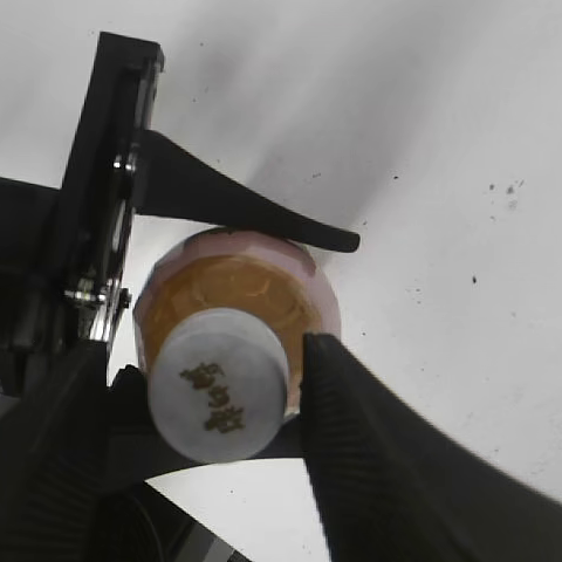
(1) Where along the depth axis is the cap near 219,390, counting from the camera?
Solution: 10.5 cm
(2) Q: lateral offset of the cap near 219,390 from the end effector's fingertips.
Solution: 0.2 cm right
